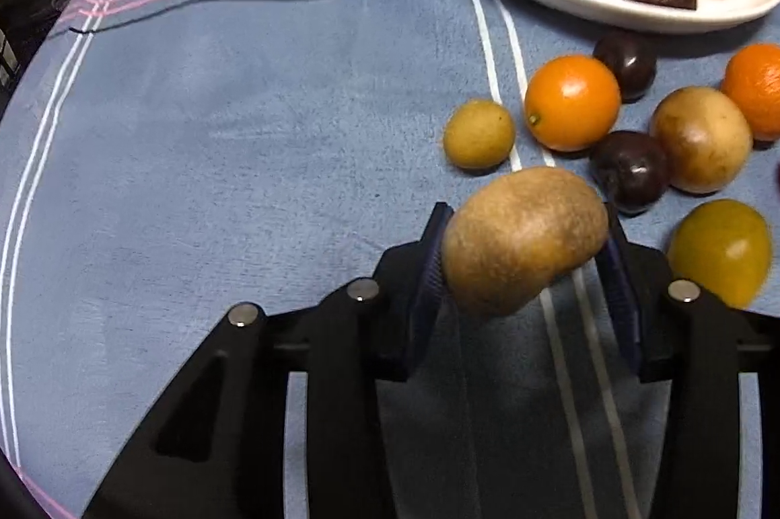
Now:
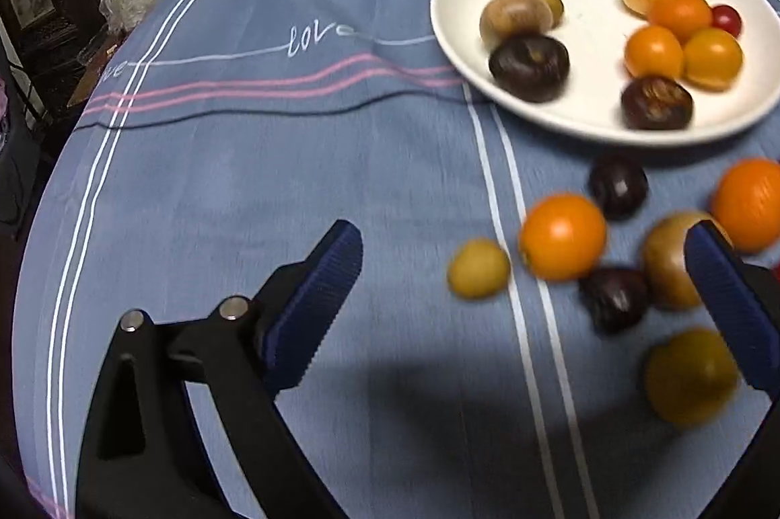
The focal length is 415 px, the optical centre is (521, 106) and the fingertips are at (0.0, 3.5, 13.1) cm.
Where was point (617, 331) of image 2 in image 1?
[635, 205]
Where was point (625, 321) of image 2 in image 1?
[644, 192]
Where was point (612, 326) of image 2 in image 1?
[629, 198]
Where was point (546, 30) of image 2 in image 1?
out of view
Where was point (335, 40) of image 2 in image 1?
out of view
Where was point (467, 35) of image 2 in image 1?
out of view
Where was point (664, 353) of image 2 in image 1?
[693, 221]
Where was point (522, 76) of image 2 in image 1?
out of view
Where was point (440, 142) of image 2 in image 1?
[436, 16]
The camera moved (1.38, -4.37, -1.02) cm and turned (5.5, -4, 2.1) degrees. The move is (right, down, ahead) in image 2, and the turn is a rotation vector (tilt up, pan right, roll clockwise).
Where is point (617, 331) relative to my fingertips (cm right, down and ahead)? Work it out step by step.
Match in image 1: (635, 205)
Lens distortion: too large to triangulate
Depth by eye: about 14.6 cm
Right of the camera: about 3.9 cm
Down from the camera: about 9.1 cm
From the fingertips = (right, down, depth) - fingertips = (3.9, 9.1, 14.6) - (0.0, 3.5, 13.1) = (3.9, 5.6, 1.5) cm
Would the fingertips close on that exact spot? no
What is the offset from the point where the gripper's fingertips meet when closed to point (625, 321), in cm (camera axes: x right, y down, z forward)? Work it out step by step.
Match in image 1: (644, 192)
Lens distortion: too large to triangulate
Depth by eye: about 14.5 cm
Right of the camera: about 4.1 cm
Down from the camera: about 8.5 cm
From the fingertips = (right, down, depth) - fingertips = (4.1, 8.5, 14.5) - (0.0, 3.5, 13.1) = (4.1, 5.0, 1.4) cm
Would the fingertips close on that exact spot? no
